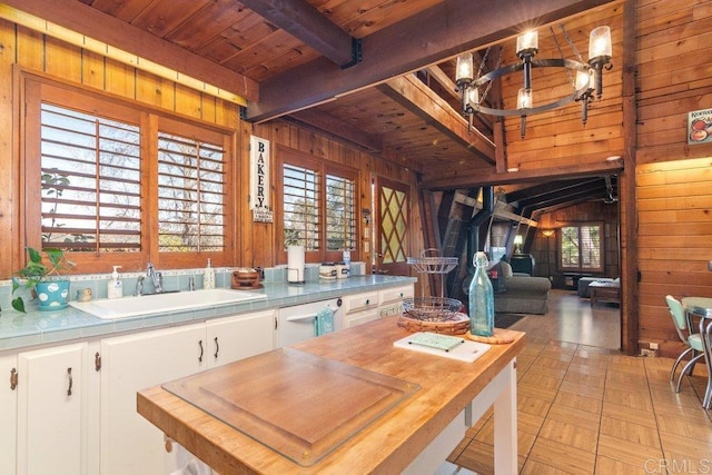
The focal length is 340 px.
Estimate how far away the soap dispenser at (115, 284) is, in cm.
196.5
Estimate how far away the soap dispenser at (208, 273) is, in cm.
243.0
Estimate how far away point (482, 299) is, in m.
1.331
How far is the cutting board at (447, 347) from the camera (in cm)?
119.2
